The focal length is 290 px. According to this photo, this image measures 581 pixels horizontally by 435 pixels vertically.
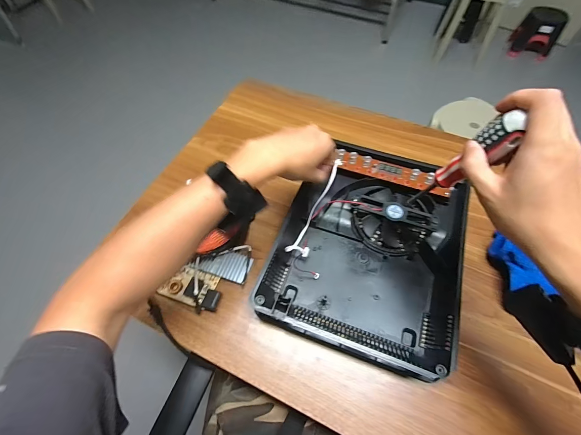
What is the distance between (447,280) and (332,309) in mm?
189

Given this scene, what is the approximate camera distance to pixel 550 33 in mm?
1968

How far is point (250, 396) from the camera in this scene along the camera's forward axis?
0.493 metres

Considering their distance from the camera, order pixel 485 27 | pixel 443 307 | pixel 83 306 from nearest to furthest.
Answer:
pixel 83 306 < pixel 443 307 < pixel 485 27

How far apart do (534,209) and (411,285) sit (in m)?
0.240

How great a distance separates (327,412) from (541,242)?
320 mm

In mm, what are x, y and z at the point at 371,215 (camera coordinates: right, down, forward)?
(135, -4, 484)

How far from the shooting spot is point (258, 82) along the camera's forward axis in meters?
0.666

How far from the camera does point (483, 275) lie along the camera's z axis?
469 mm

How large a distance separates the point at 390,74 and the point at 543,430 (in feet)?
7.594

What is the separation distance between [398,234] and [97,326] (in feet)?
1.409

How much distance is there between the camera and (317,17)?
7.766 ft

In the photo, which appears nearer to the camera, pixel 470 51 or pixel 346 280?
pixel 346 280

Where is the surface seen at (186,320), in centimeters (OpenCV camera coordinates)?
(-15.9, 15.9, 44.3)

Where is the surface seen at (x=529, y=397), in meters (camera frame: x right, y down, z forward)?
(0.323, 0.243, 0.391)

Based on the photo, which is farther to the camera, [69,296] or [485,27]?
[485,27]

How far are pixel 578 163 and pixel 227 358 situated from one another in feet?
1.464

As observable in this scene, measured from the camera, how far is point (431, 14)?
205.4 cm

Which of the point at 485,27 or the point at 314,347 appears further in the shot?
the point at 485,27

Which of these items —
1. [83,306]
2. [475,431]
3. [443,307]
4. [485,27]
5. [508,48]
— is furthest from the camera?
[508,48]

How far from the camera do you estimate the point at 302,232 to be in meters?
0.479

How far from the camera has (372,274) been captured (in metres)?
0.454

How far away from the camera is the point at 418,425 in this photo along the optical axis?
0.374m
